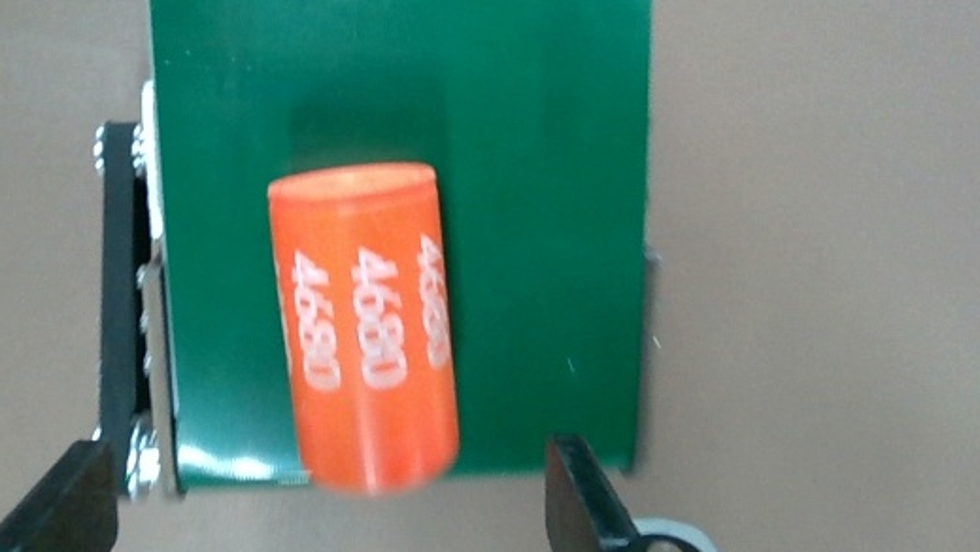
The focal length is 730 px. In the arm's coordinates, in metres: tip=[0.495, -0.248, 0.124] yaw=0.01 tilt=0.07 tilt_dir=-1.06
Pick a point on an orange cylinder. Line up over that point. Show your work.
Orange cylinder: at (357, 233)
Spot straight below the gripper: (339, 384)
Gap right in the picture ≈ 0.006 m
Gap up in the picture ≈ 0.043 m
Picture right, in the arm's axes = (cos(yaw), sin(yaw)) = (cos(0.01), sin(0.01)) = (1.000, 0.010)
Picture up, in the arm's axes = (-sin(yaw), cos(yaw)) = (-0.010, 1.000)
Move = gap right × picture right + gap up × picture up = 0.006 × (1.000, 0.010) + 0.043 × (-0.010, 1.000) = (0.006, 0.043) m
New position = tip + move = (0.495, -0.248) + (0.006, 0.043) = (0.501, -0.205) m
Length of the move = √(0.006² + 0.043²) = 0.043 m
Lined up before moving (within 0.02 m)? 0.043 ≥ 0.02, so no
